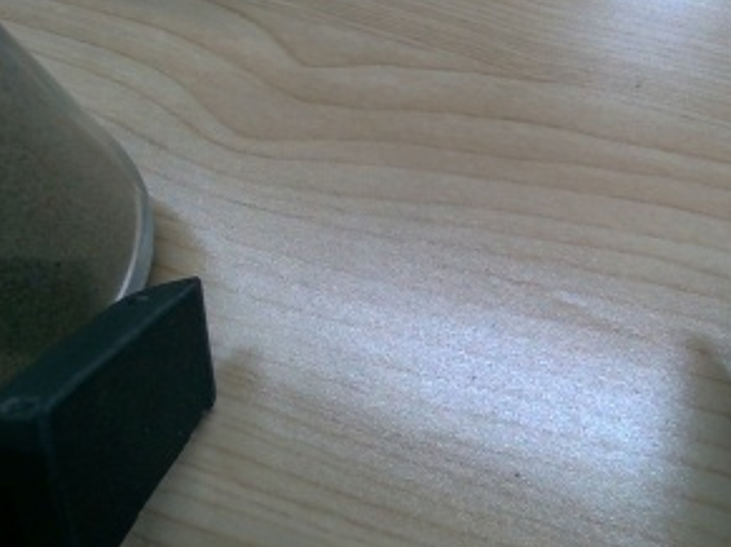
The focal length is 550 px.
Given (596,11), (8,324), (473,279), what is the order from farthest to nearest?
(596,11) > (473,279) > (8,324)

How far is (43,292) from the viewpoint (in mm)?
106

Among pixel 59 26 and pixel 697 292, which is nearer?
pixel 697 292

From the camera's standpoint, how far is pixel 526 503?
0.337 ft

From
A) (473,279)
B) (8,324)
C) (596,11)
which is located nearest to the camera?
(8,324)

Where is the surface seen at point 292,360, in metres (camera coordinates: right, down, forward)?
(-0.015, 0.019, 0.122)

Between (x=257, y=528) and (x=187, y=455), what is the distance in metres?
0.020

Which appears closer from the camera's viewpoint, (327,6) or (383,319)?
(383,319)

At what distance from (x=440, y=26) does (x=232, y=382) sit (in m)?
0.119

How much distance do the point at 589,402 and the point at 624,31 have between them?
0.374 feet

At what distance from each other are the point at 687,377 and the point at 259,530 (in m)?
0.093

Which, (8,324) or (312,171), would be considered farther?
(312,171)

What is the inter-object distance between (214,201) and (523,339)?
83 mm

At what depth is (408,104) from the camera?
151 mm

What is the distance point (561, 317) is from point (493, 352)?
0.018 meters

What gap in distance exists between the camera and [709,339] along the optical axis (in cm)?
11.3

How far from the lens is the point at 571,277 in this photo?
0.405 feet

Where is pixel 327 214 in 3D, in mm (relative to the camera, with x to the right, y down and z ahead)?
(-9, -15, 137)

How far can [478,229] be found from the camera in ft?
0.433

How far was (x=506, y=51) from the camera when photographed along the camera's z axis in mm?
156

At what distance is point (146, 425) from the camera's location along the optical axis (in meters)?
0.077

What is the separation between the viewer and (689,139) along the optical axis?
0.446 feet

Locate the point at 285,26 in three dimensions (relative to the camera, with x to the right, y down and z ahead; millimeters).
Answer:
(-24, -76, 171)
